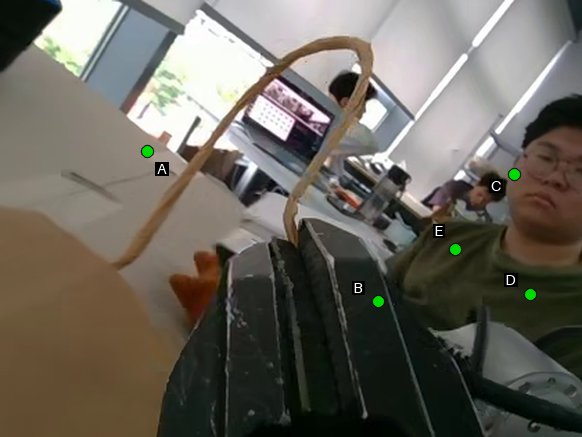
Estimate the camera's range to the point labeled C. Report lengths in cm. Somewhere near 100.2 cm.
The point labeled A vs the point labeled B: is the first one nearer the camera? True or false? False
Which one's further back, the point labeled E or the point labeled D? That's the point labeled E.
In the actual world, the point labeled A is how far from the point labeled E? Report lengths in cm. The distance is about 68.1 cm.
